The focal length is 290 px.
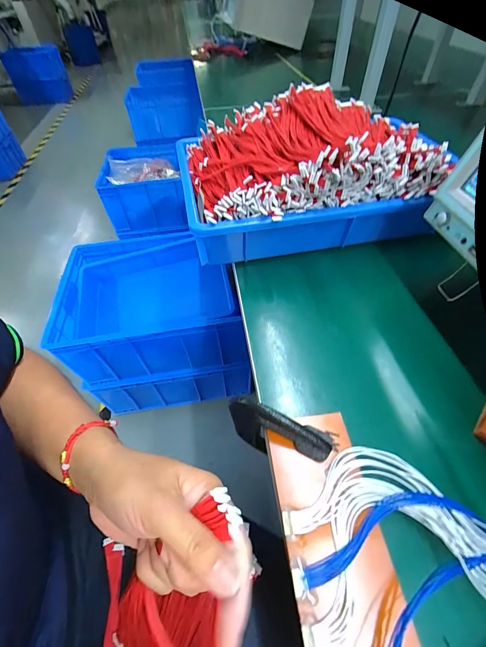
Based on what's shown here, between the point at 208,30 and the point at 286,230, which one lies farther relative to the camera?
the point at 208,30

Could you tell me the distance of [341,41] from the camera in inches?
35.04

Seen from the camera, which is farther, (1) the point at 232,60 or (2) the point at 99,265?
(1) the point at 232,60

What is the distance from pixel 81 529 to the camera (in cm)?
31.1

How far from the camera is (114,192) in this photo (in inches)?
48.96

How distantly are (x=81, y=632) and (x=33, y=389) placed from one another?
233 mm

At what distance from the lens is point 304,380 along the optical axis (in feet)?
1.024

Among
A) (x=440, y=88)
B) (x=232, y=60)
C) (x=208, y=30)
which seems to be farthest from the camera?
(x=208, y=30)

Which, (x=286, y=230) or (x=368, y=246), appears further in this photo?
(x=368, y=246)

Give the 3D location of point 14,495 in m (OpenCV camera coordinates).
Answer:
(-0.178, 0.134, 0.226)

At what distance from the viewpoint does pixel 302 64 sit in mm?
1161

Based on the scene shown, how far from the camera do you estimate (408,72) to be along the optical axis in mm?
940

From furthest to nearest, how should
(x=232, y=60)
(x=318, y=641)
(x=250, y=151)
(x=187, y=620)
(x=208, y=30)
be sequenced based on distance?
(x=208, y=30) → (x=232, y=60) → (x=250, y=151) → (x=187, y=620) → (x=318, y=641)

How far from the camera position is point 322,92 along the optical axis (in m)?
0.463

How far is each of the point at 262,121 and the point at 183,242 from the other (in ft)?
1.586

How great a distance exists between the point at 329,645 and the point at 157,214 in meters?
1.392

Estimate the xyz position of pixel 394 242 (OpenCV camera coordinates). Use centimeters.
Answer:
(22.3, -11.9, 42.8)

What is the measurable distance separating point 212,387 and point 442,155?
82.6cm

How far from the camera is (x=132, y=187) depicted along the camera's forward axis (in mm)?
1225

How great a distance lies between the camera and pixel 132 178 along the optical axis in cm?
133.8

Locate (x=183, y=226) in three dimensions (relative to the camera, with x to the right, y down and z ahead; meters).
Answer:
(-0.272, -0.444, 1.331)

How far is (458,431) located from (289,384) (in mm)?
161

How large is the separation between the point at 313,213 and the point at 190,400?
0.819 meters
